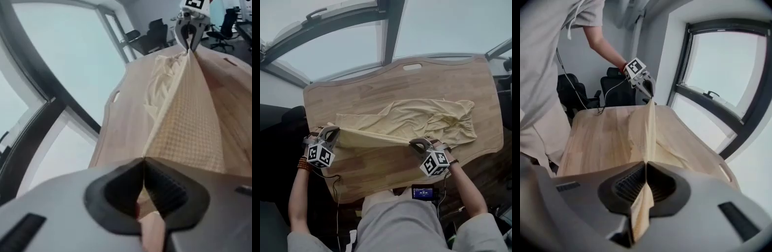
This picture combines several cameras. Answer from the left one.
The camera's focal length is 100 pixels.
[request] In terms of depth, which comes first from the camera: the spot at [228, 38] or the spot at [187, 25]?
[reply] the spot at [187, 25]
[request] Can you tell how much farther the camera is from the spot at [125, 30] than from the spot at [182, 42]?
[reply] 1743 mm
[request] Range to the spot at [233, 69]?
[reply] 259 mm
